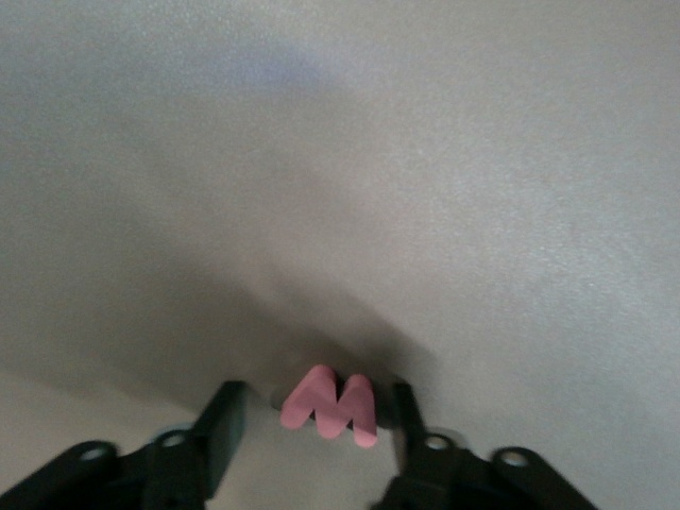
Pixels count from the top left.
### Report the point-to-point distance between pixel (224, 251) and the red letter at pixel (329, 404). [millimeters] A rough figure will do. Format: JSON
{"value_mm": 61}

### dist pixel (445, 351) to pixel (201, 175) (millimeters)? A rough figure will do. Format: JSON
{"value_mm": 101}

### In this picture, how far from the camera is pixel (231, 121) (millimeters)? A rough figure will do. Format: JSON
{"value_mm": 126}

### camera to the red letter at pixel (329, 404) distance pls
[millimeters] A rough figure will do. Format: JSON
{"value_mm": 134}

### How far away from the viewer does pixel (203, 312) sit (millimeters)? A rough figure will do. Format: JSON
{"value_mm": 141}

